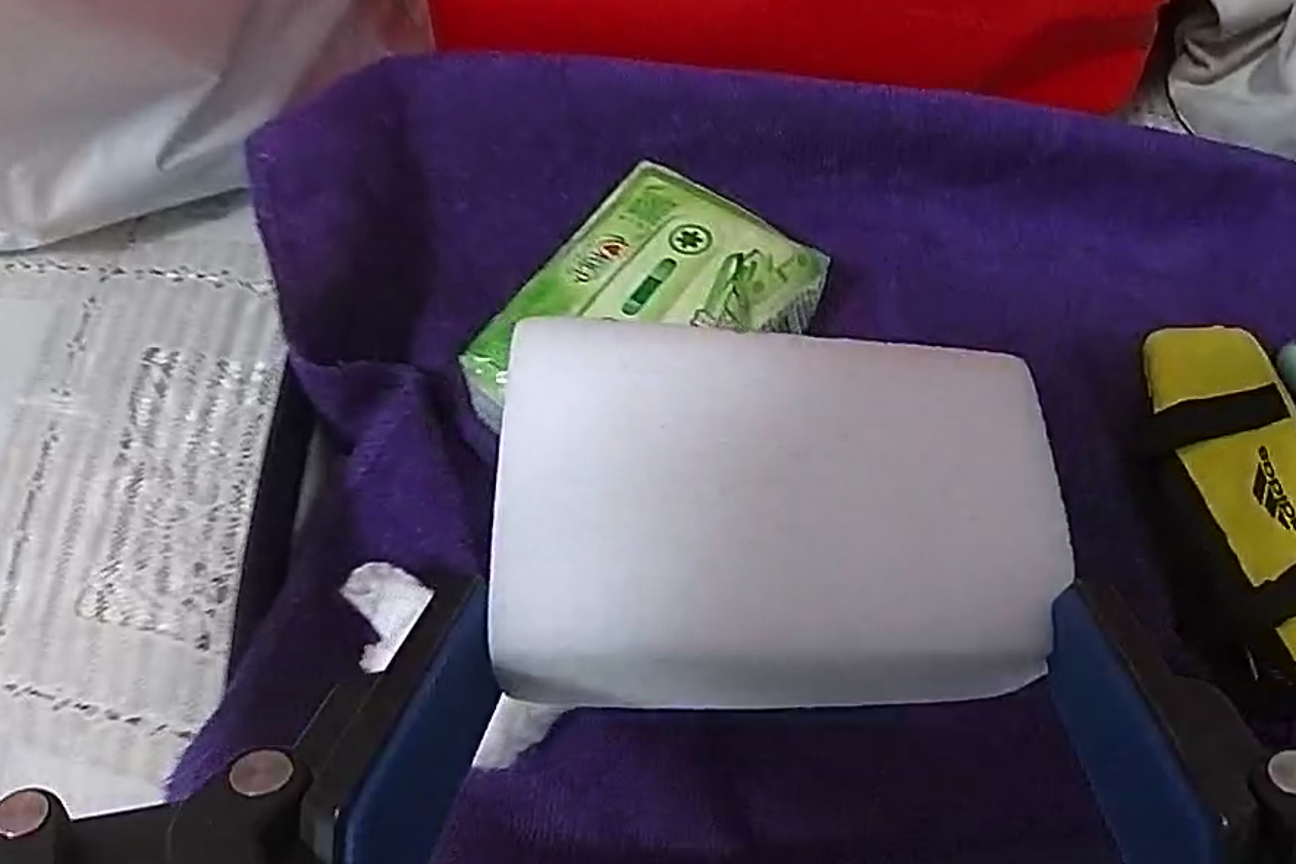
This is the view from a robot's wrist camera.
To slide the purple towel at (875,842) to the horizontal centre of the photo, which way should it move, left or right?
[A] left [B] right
[A] left
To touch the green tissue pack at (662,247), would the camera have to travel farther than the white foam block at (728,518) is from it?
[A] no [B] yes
[B] yes
